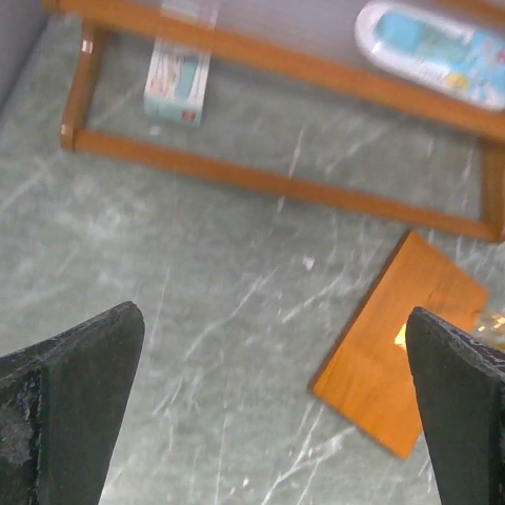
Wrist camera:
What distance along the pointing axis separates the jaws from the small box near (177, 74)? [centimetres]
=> 32.7 cm
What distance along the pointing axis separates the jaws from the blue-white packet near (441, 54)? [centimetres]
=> 30.7 cm
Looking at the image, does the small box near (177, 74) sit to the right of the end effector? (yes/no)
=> no
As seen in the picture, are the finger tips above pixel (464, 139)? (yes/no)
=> no
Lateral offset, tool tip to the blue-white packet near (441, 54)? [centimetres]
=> right 13.4 cm
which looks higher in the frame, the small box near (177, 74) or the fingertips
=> the small box near (177, 74)
